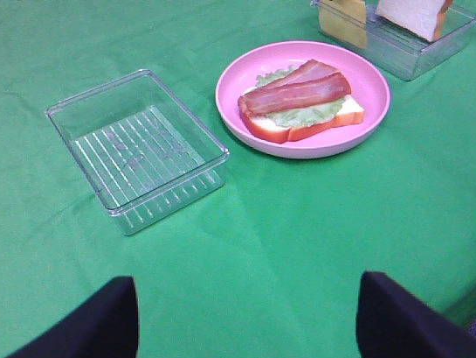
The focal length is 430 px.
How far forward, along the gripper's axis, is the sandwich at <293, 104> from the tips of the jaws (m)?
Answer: 0.412 metres
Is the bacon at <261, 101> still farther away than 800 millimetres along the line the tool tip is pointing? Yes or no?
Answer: no
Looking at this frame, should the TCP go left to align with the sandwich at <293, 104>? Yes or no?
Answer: no
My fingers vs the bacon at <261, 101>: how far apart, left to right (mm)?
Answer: right 25 millimetres
